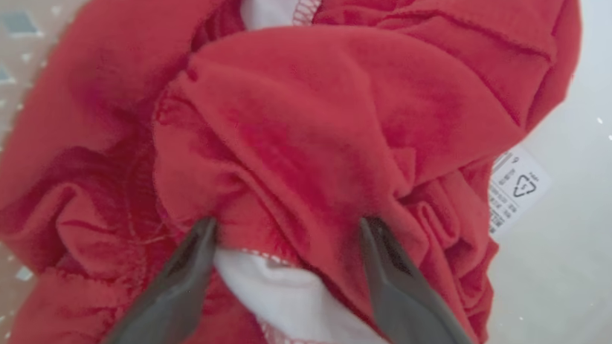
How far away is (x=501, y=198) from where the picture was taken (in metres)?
0.138

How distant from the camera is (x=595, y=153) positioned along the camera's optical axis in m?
0.141

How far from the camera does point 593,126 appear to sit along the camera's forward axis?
0.459 ft

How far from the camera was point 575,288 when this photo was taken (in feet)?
0.455

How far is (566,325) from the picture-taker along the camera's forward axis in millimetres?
136

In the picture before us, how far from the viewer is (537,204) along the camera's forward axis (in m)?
0.140

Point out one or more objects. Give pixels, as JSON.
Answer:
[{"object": "clothing", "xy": [301, 111]}]

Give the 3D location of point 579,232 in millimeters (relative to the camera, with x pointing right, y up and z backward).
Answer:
(108, -24, -141)

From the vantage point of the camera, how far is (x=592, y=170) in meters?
0.141

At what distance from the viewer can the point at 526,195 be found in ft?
0.459

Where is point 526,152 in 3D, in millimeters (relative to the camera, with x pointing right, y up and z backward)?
(83, 7, -139)
